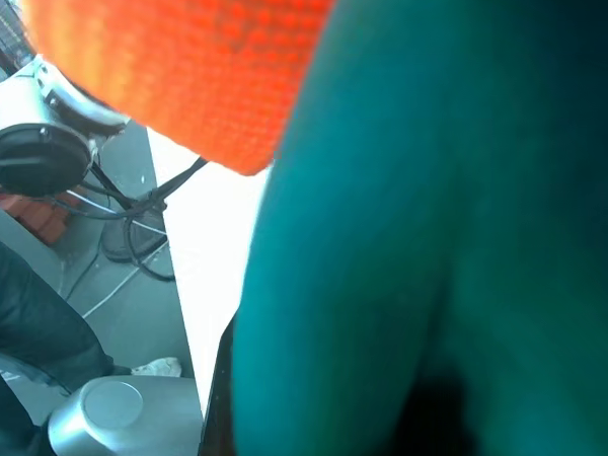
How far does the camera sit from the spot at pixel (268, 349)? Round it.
2 inches
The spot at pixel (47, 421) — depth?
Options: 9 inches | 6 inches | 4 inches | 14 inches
14 inches
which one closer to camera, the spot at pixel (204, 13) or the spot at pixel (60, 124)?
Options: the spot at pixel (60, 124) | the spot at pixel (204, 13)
the spot at pixel (204, 13)
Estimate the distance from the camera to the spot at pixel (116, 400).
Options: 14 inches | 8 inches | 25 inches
14 inches
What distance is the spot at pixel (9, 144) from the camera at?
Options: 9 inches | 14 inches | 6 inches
9 inches
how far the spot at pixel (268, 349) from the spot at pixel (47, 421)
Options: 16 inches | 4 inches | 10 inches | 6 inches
16 inches
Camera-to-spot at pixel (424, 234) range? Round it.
2 inches
